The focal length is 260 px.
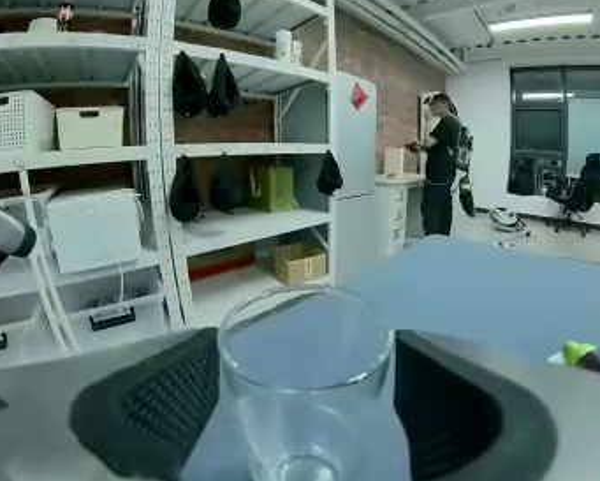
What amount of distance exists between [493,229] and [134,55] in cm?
398.1

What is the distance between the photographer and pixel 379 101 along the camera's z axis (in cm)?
270.1

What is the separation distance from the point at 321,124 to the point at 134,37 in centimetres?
114.3

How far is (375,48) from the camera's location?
97.06 inches

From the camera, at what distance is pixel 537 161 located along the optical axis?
10.663ft

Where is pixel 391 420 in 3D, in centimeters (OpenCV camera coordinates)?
(6.9, 14.1, 18.5)

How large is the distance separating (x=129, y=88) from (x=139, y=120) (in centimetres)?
19.6

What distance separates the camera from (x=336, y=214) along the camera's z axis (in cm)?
172.2

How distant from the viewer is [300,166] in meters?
1.75

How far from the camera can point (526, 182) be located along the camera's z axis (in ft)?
11.29

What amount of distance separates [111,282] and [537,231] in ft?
14.65

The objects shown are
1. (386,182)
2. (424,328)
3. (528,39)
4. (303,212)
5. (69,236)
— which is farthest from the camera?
(528,39)

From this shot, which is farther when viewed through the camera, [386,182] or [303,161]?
[386,182]

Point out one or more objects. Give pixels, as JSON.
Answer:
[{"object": "upright clear glass", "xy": [308, 423]}]

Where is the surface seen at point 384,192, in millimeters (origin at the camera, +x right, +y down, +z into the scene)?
(745, -406, 2232)

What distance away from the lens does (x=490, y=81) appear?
3.36 metres

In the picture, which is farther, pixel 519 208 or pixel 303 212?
pixel 519 208

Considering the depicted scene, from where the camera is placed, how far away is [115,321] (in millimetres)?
850
